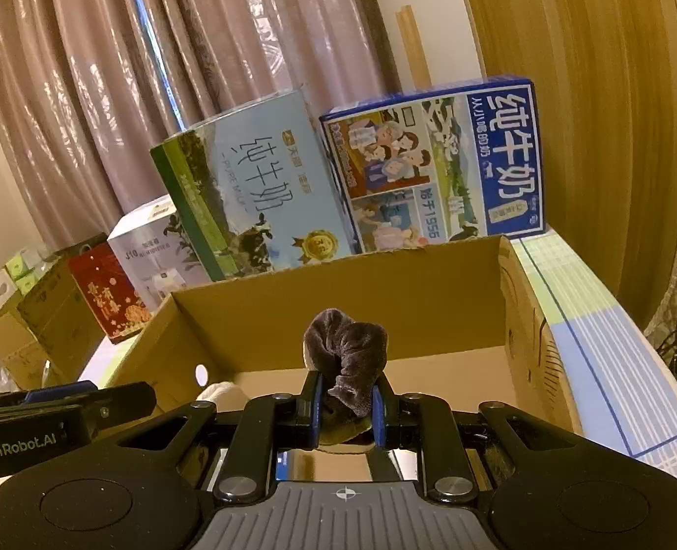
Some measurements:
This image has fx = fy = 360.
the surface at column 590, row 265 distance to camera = 63 cm
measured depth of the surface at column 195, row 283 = 51 cm
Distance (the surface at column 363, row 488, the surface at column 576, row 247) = 73 cm
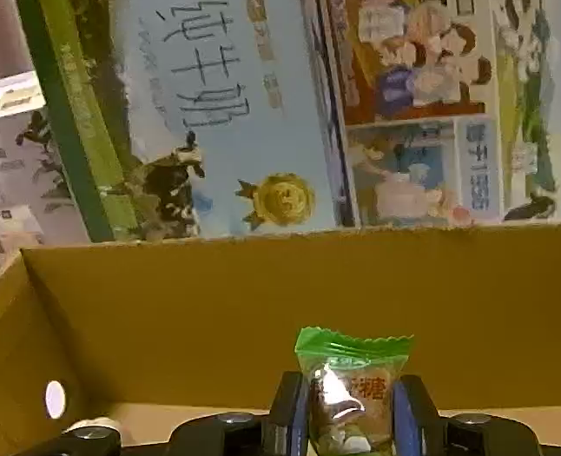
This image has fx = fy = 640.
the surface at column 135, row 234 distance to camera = 52 cm
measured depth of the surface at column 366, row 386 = 13 cm
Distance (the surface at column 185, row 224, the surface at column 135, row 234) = 4 cm
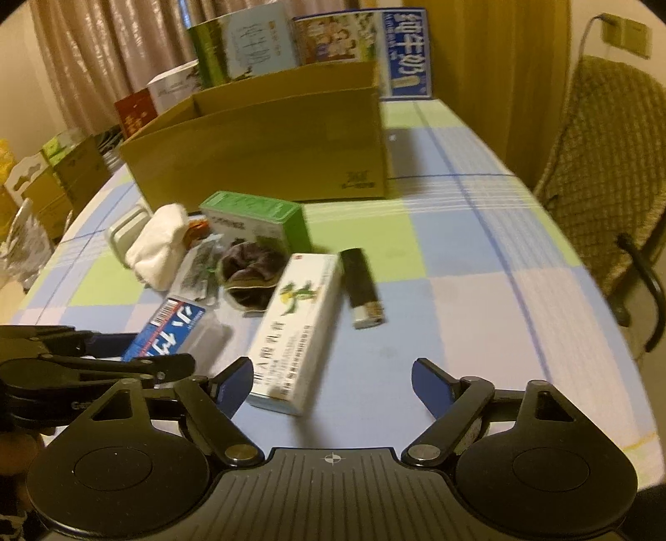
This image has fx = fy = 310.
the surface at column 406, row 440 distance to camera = 17 cm
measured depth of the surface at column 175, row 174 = 34 cm
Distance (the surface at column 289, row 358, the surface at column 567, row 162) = 87 cm
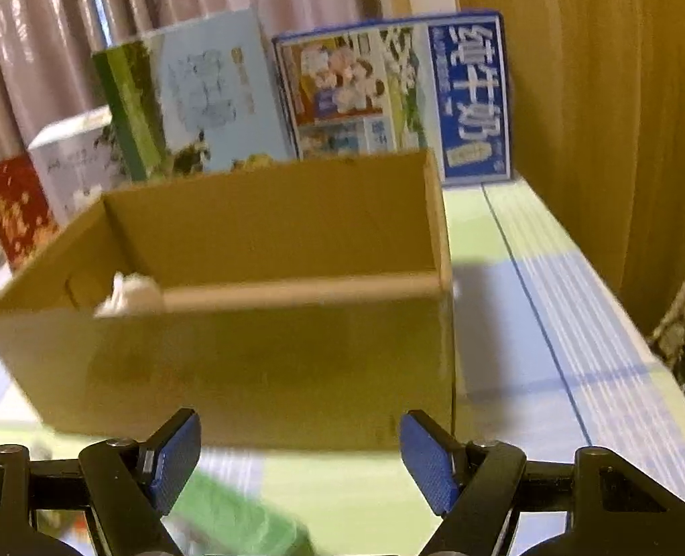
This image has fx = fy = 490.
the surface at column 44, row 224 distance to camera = 63 cm
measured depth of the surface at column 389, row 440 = 31 cm
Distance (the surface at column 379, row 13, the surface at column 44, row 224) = 113 cm
